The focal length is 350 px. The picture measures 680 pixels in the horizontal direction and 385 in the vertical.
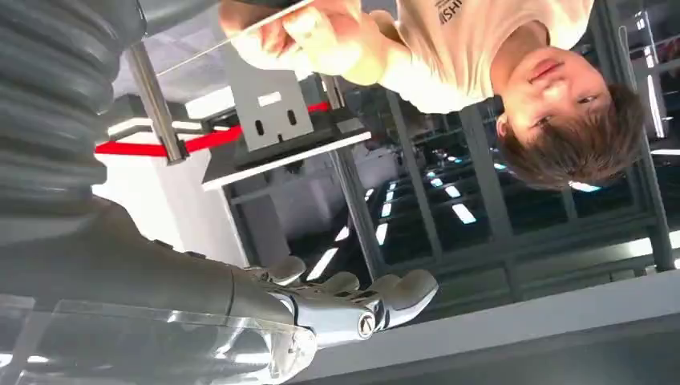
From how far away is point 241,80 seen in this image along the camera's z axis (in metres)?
0.977

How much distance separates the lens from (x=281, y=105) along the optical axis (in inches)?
38.48

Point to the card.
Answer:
(277,15)

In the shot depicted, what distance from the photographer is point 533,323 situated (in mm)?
2483

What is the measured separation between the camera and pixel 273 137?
96.9 cm

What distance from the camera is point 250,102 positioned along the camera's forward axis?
974 millimetres

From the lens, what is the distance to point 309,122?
0.976 m
